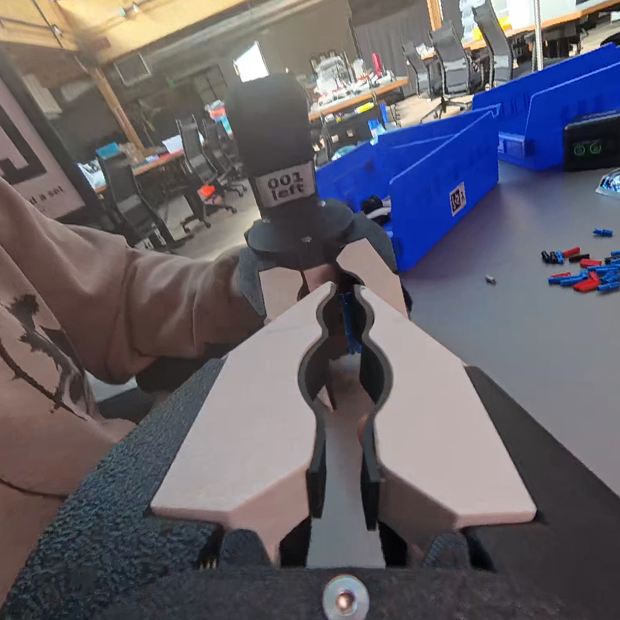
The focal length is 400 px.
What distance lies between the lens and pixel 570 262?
33.5 cm

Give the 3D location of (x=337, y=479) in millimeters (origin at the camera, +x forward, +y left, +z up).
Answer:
(240, -19, -105)

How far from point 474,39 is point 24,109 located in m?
5.05

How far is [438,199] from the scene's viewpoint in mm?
456

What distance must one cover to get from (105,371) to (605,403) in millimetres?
440

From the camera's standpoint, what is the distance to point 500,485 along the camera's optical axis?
0.06 metres

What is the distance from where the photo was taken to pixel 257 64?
4474 mm

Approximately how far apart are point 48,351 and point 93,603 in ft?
1.02

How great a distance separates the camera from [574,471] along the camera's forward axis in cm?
6.4

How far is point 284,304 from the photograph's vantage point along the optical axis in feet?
0.73

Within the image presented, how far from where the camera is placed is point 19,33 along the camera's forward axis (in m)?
5.49

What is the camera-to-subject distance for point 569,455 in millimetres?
67

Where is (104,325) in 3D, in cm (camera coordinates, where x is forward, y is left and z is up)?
(41.1, 19.5, -1.8)

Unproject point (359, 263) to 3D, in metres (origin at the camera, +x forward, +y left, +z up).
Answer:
(0.236, -0.032, 0.026)

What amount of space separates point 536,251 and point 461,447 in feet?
1.21

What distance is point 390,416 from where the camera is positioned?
0.08 m

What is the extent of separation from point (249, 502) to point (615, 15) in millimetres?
6347
